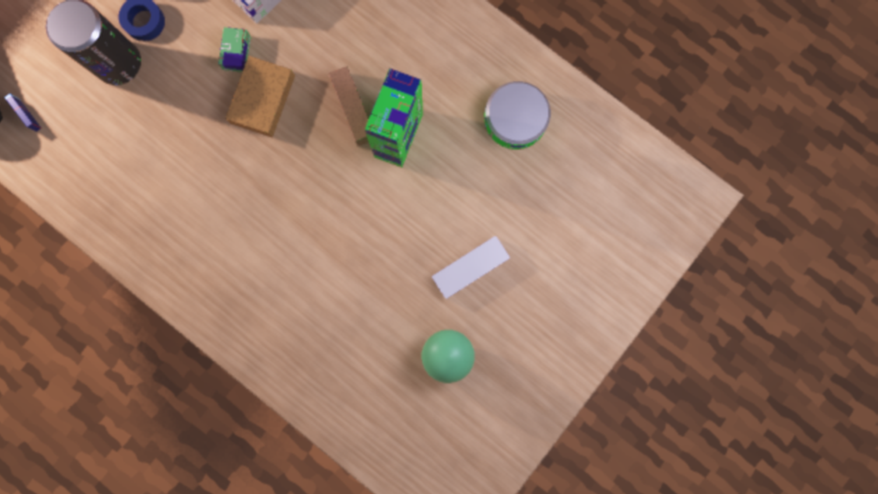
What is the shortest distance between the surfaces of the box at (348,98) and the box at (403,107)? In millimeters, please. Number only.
6

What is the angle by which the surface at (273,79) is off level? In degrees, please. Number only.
0

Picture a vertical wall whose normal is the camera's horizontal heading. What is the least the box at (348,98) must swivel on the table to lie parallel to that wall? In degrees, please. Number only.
68

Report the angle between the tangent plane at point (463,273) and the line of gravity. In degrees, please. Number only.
90

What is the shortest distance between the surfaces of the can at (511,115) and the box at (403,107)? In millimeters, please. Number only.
82

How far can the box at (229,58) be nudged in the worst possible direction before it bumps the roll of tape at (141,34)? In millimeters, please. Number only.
89

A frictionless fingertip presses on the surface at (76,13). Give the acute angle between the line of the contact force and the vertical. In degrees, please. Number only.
0

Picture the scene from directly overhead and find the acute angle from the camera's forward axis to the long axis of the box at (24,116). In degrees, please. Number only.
44

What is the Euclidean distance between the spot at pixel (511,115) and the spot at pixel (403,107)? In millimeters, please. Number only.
168

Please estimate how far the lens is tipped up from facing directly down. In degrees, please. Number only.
7

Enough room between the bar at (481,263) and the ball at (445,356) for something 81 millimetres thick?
no

